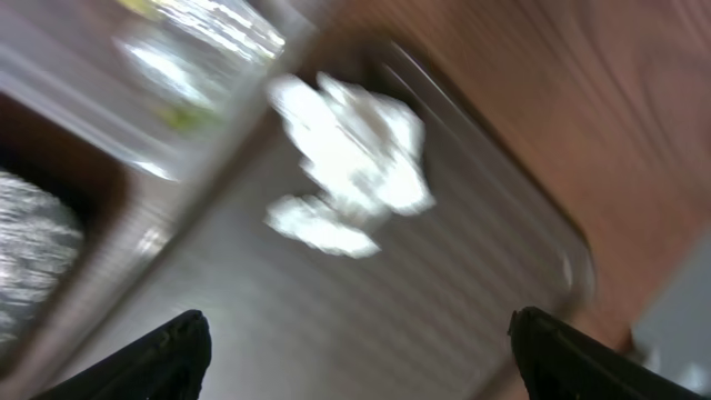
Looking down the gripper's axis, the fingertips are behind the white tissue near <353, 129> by 6.0 in.
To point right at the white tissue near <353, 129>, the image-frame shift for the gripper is up.
